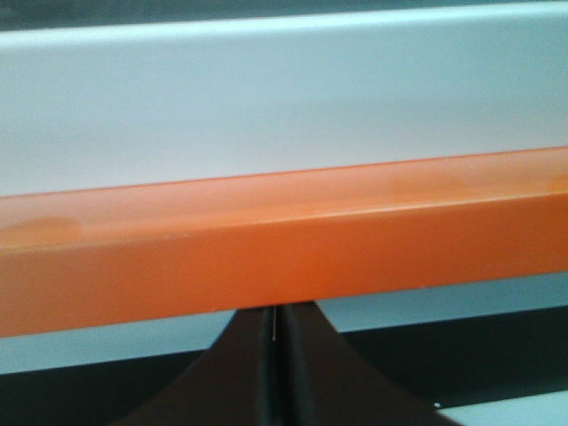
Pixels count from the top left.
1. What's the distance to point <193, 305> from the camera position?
9.6 centimetres
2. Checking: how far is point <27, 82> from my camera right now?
10.7 centimetres
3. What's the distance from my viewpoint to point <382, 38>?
11.0 centimetres
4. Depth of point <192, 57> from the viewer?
10.7 centimetres
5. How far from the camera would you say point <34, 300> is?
9.3 centimetres
